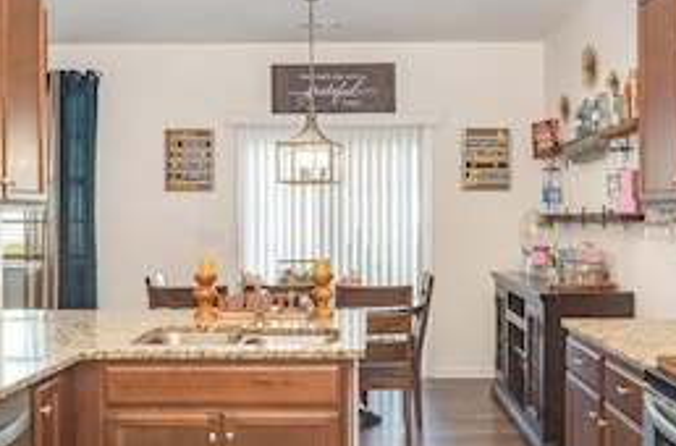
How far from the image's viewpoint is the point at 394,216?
637 centimetres

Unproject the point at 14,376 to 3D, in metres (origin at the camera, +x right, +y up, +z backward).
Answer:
(-0.85, -0.41, -2.22)

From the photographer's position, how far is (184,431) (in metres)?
2.62

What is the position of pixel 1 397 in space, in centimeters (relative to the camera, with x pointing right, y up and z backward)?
(-83, -43, -207)

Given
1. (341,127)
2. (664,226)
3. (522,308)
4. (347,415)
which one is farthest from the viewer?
(341,127)

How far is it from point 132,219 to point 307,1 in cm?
233

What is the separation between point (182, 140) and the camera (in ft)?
21.0

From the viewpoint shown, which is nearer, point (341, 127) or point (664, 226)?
point (664, 226)

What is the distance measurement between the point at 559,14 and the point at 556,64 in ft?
1.54

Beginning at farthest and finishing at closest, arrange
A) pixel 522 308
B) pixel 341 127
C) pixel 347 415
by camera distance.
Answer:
1. pixel 341 127
2. pixel 522 308
3. pixel 347 415

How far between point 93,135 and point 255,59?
1.35 meters

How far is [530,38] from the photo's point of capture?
6178 millimetres

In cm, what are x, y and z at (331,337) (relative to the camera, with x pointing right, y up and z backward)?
(-2, -40, -287)

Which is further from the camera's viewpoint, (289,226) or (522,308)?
(289,226)

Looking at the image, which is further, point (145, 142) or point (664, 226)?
point (145, 142)

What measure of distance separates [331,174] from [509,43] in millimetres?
1989

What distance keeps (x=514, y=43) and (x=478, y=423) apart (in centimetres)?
298

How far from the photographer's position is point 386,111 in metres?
6.30

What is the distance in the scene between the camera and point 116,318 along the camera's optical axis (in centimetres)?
338

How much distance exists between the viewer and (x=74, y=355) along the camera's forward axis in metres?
2.57

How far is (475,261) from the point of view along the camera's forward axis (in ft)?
20.9

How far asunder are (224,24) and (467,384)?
313 cm

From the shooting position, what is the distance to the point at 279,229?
640cm
